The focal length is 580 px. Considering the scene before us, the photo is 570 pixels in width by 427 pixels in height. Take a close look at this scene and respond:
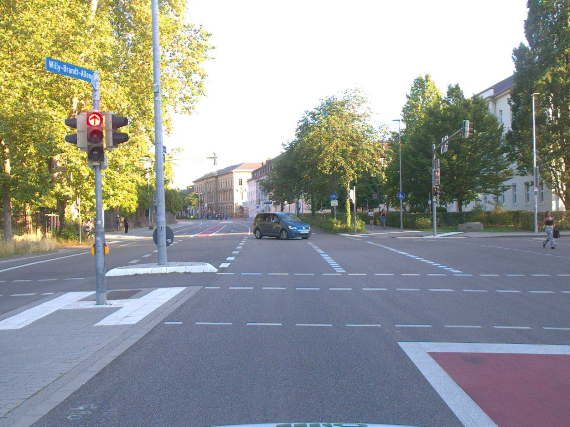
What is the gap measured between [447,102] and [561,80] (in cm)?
1055

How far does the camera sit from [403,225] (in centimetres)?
4785

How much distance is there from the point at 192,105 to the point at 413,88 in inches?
962

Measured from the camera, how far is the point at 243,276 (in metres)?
14.2

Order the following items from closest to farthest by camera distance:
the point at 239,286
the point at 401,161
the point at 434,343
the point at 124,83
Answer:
the point at 434,343 → the point at 239,286 → the point at 124,83 → the point at 401,161

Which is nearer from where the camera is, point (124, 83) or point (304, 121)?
point (124, 83)

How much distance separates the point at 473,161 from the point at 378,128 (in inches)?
320

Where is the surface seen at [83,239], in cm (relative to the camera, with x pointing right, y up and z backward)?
(-1290, -160, -3710)

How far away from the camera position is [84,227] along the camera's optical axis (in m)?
40.0

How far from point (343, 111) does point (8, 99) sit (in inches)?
982

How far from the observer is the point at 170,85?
38355 millimetres

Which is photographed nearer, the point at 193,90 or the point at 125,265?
the point at 125,265

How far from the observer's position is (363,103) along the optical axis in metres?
43.0

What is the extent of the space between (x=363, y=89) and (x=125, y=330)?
126 ft

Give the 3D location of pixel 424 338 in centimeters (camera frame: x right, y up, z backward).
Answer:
(174, -149, -716)

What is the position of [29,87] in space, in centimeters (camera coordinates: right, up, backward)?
(-1192, 561, -2698)

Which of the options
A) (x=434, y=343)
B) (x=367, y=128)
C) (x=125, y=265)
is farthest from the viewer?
(x=367, y=128)

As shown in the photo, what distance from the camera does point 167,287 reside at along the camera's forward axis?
1204 centimetres

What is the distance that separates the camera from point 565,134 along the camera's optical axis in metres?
39.0

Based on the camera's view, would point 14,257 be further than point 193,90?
No

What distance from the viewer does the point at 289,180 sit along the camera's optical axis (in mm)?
71530

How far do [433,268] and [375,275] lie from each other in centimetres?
260

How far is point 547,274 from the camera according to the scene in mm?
14956
